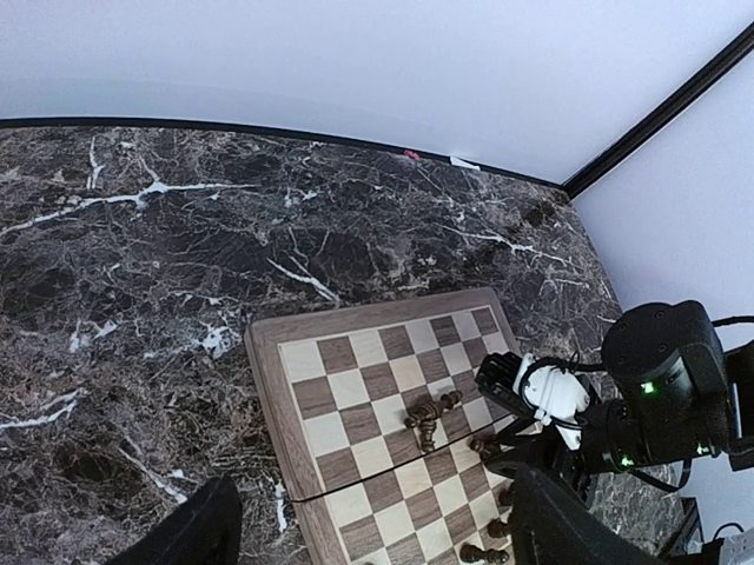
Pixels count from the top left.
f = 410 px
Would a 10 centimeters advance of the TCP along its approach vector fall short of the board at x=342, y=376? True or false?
True.
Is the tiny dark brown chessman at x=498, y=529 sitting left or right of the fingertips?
Right.
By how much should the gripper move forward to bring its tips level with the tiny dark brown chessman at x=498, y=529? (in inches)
I'd say 5.1 inches.
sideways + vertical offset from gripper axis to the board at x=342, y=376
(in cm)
In the end effector's frame, pointing the fingers straight at the board at x=342, y=376 calls for a shift of 2.4 centimeters to the left and 11.3 centimeters down.
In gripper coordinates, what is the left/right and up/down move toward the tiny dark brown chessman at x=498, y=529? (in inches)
The gripper should go 4.6 inches to the right and 9.5 inches down.
